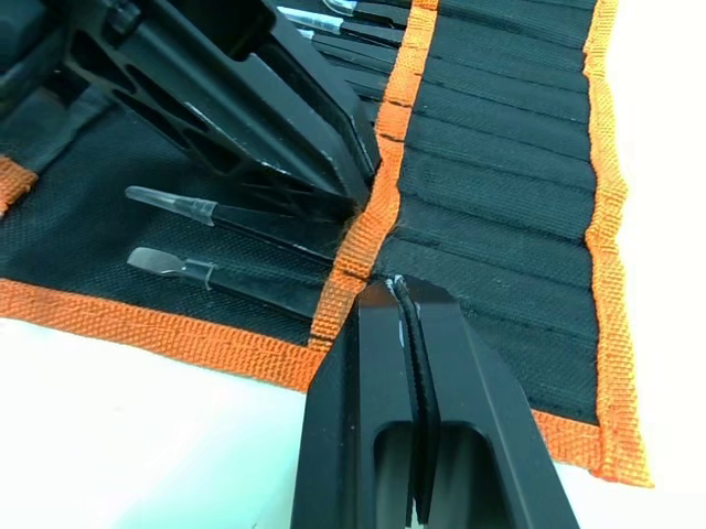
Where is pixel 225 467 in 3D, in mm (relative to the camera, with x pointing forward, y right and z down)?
(89, -27, 43)

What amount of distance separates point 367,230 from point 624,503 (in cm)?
8.0

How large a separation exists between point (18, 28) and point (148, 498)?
0.09m

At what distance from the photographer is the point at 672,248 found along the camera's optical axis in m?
0.11

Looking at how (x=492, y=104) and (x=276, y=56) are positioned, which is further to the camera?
(x=492, y=104)

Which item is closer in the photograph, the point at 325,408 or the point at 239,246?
the point at 325,408

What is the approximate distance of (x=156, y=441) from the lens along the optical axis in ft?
0.30

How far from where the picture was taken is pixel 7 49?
7.8 cm

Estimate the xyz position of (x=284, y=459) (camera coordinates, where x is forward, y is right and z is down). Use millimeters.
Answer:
(90, -15, 41)

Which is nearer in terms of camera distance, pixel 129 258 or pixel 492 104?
pixel 129 258

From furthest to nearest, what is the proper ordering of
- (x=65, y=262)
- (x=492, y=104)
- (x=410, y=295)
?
(x=492, y=104), (x=65, y=262), (x=410, y=295)

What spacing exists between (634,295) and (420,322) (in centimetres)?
6.9

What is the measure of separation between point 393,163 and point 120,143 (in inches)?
3.03

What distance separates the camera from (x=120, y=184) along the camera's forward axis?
0.380 feet

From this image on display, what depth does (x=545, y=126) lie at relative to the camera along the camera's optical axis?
137 millimetres

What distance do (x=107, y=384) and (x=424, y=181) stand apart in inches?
3.69

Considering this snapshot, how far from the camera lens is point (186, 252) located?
10.6cm

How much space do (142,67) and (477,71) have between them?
108 millimetres

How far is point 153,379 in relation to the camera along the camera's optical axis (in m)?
0.10

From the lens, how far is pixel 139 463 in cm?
8.9

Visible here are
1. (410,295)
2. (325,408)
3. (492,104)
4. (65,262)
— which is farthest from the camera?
(492,104)

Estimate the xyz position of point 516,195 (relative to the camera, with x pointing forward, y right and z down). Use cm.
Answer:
(12.0, 4.5, -1.8)

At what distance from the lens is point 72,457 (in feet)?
0.29
